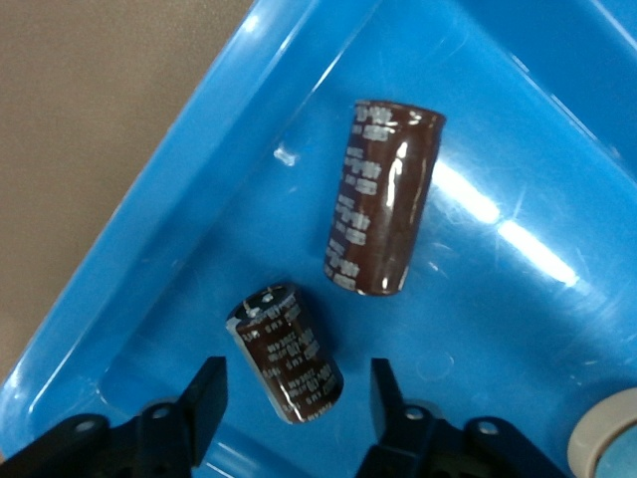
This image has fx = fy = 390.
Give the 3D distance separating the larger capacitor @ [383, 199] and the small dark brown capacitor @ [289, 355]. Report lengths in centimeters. 6.2 centimetres
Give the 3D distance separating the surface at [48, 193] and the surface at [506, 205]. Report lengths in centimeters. 17.8 centimetres
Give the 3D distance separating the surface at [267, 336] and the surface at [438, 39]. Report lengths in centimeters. 11.8 centimetres
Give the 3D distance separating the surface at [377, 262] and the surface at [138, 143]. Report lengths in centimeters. 9.8 centimetres
